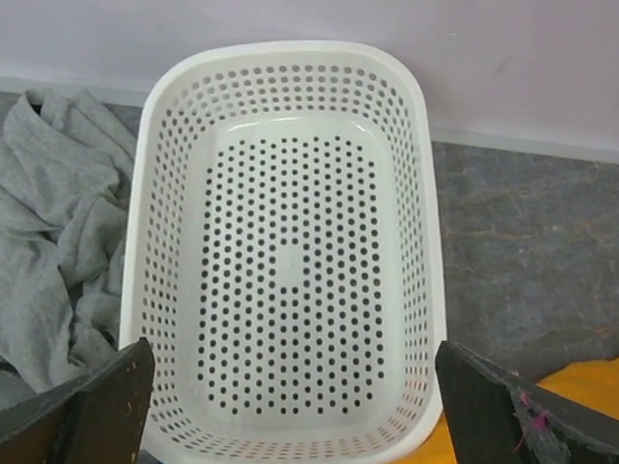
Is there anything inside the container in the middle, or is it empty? The container is empty.
Check: the white perforated basket near x=420, y=230 lies to the left of the end effector? No.
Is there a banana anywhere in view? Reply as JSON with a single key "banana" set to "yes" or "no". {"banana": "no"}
How far off are the gripper fingertips from the grey cloth near x=4, y=243? Roughly 441 mm.
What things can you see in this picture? I can see a white perforated basket, a crumpled grey cloth, something orange that looks like fabric, and two dark gripper fingers.
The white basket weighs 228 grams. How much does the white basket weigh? The white basket weighs 228 grams.
